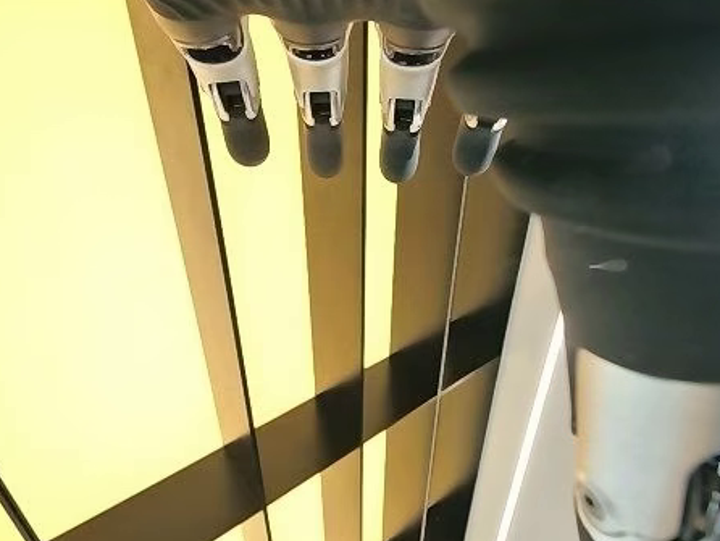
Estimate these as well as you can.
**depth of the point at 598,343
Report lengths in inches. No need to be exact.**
3

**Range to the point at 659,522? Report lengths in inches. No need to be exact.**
4

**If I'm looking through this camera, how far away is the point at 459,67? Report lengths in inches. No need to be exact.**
3

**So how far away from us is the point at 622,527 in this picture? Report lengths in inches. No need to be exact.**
4

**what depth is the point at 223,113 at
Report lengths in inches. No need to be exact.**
6

